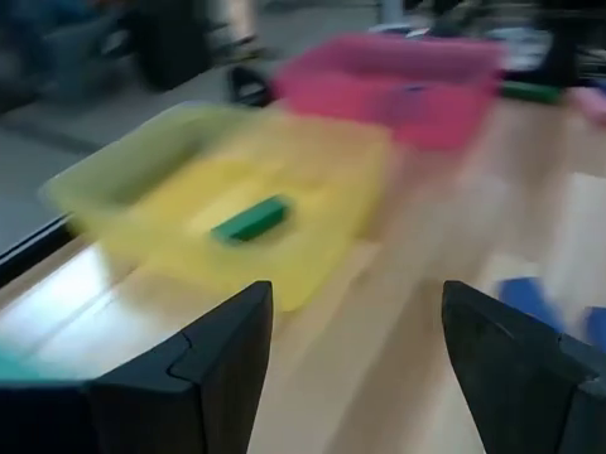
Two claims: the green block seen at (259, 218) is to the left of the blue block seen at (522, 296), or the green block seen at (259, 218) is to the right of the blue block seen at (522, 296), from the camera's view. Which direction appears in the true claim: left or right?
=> Left
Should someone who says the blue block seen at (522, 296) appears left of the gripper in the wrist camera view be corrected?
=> Yes
